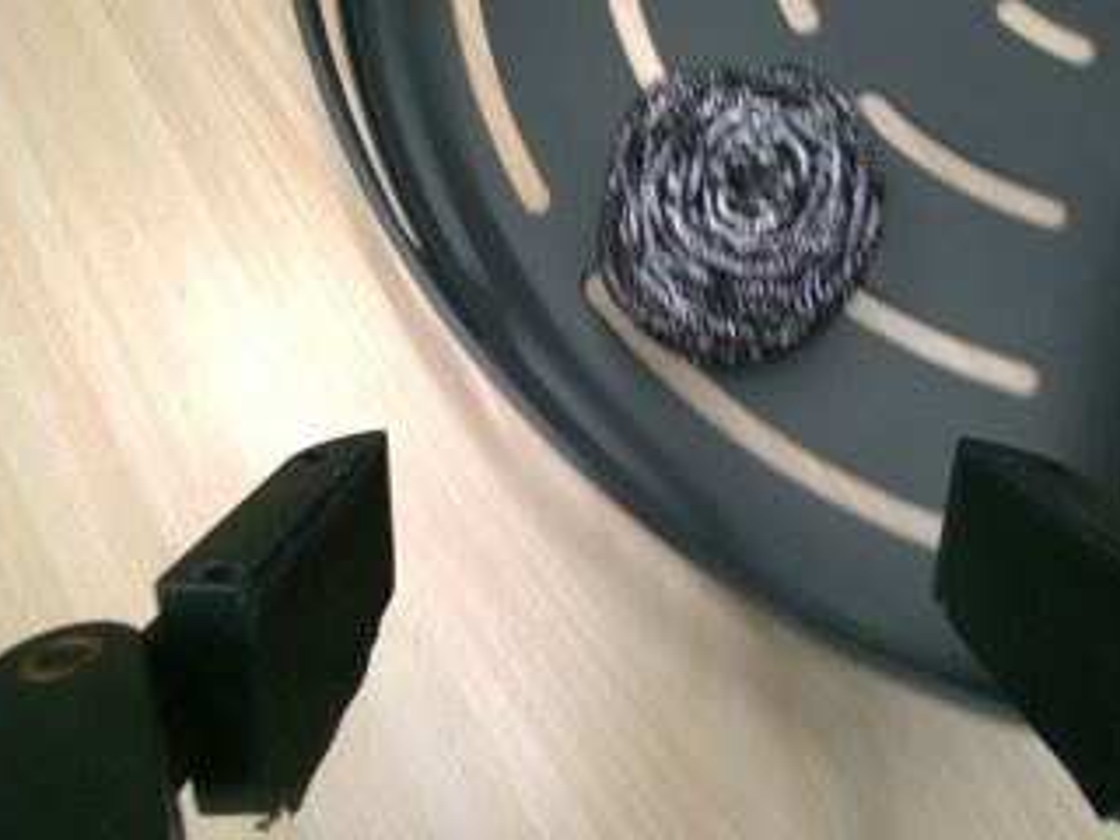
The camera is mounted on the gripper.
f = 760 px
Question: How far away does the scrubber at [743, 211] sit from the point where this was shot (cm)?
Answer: Maybe 15.5cm.

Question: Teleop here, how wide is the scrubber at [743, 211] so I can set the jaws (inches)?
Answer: Somewhere near 2.3in.

